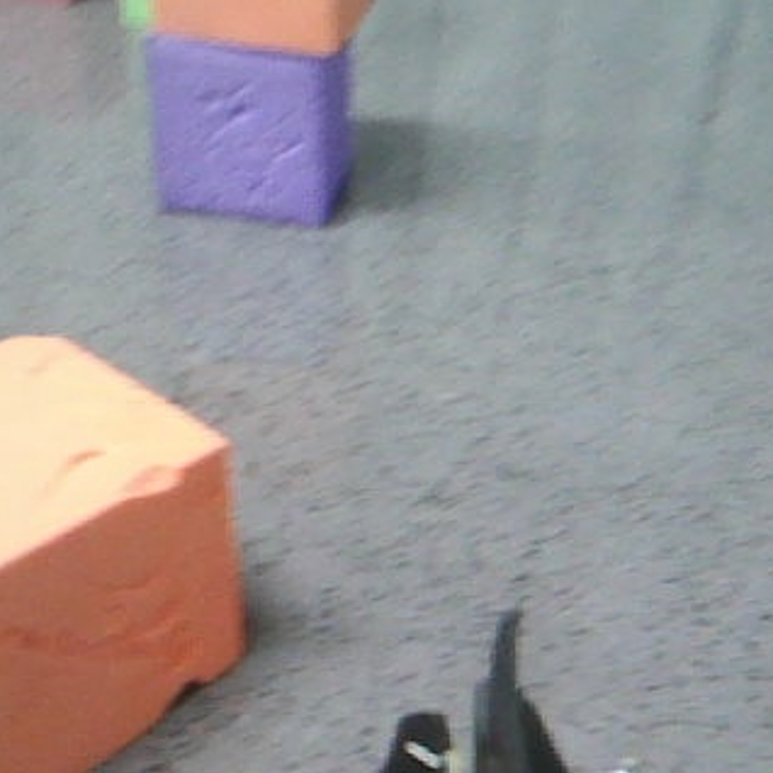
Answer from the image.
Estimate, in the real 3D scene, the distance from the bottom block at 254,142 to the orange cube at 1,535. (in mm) Around 238 millimetres.
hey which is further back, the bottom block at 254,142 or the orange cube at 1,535 The bottom block.
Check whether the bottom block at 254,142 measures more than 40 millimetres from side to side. Yep.
